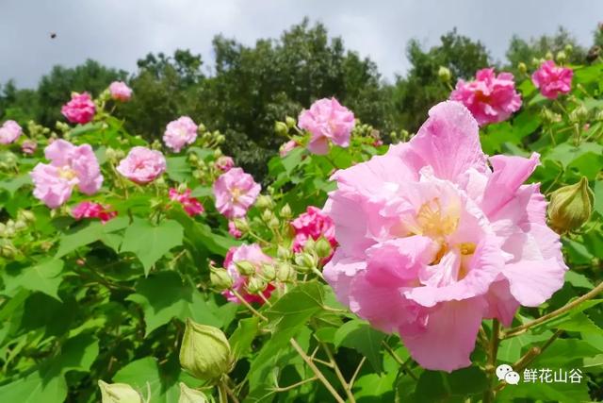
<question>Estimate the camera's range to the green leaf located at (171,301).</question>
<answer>The camera is 71.8cm from the green leaf located at (171,301).</answer>
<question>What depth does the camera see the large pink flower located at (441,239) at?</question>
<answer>Estimated at 38.7cm.</answer>
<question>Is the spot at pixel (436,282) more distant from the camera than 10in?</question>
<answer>Yes.</answer>
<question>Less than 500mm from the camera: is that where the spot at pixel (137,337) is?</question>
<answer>No.</answer>
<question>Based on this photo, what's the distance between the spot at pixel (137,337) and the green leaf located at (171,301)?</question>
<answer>They're about 16.1cm apart.</answer>
